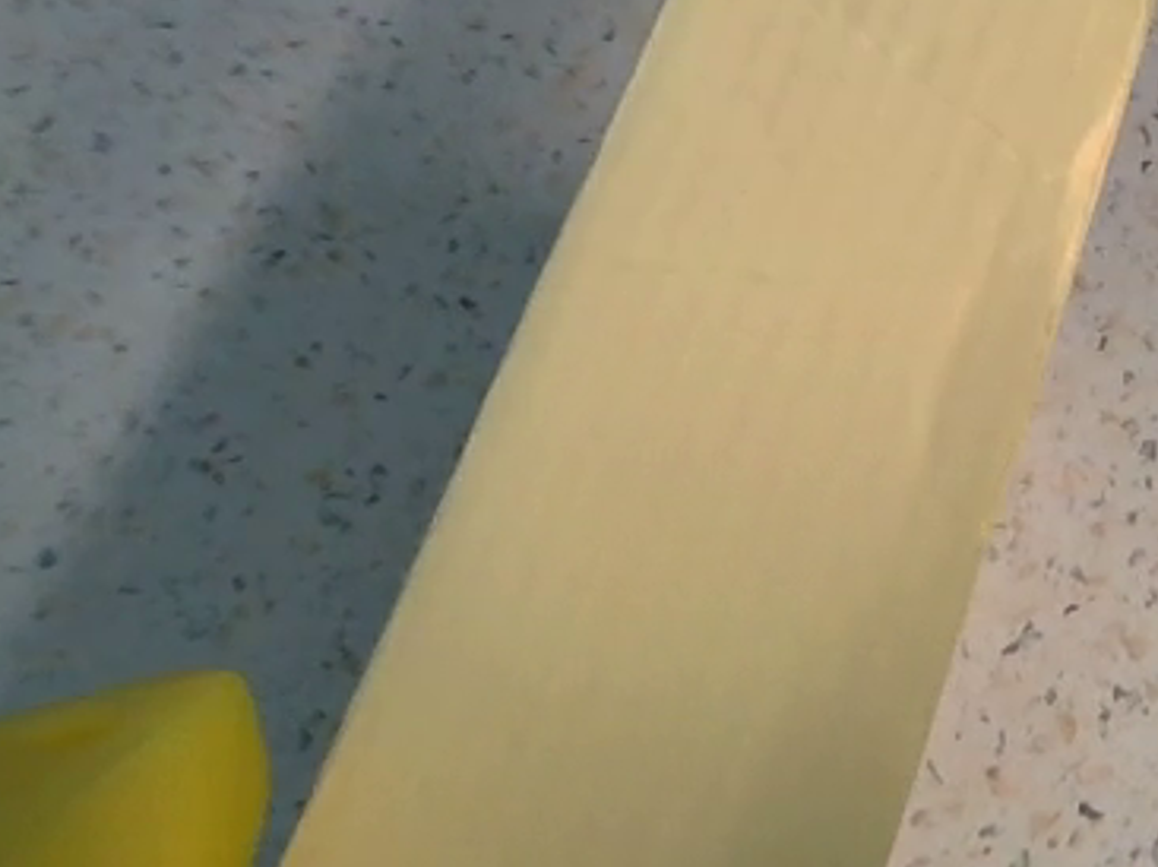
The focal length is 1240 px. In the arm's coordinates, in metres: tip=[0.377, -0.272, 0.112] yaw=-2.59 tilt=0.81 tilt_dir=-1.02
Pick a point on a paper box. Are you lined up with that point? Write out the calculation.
Paper box: pixel (754, 485)
Where the gripper would land, going straight down: (769, 742)
Gap right in the image ≈ -0.002 m
Gap up in the image ≈ 0.019 m
Image right, in the arm's axes = (cos(yaw), sin(yaw)) = (cos(-2.59), sin(-2.59)) = (-0.852, -0.524)
Image up, in the arm's axes = (-sin(yaw), cos(yaw)) = (0.524, -0.852)
Move = gap right · image right + gap up · image up = -0.002 · (-0.852, -0.524) + 0.019 · (0.524, -0.852) = (0.012, -0.015) m
New position = tip + move = (0.377, -0.272) + (0.012, -0.015) = (0.389, -0.287) m
Distance to move = √(0.012² + (-0.015)²) = 0.019 m
Lined up (within 0.02 m)? 0.019 < 0.02, so yes
